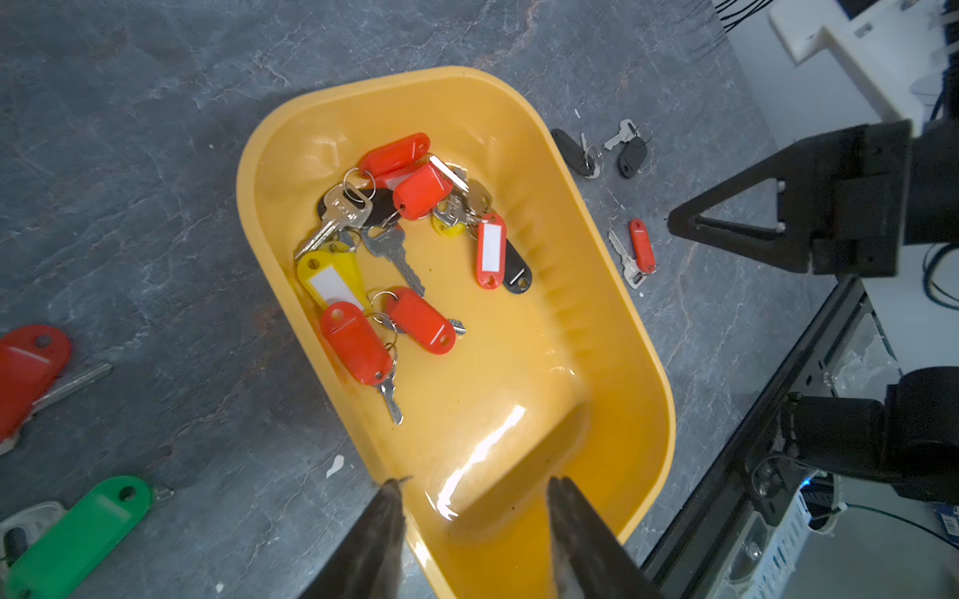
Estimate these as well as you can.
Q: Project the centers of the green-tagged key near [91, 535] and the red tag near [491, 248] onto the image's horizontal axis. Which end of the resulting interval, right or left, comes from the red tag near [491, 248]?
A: Right
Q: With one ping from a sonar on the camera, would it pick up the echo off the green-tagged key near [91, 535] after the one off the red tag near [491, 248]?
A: No
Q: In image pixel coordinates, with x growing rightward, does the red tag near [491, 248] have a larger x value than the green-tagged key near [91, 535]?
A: Yes
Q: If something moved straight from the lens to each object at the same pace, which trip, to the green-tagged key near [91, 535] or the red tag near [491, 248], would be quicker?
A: The green-tagged key
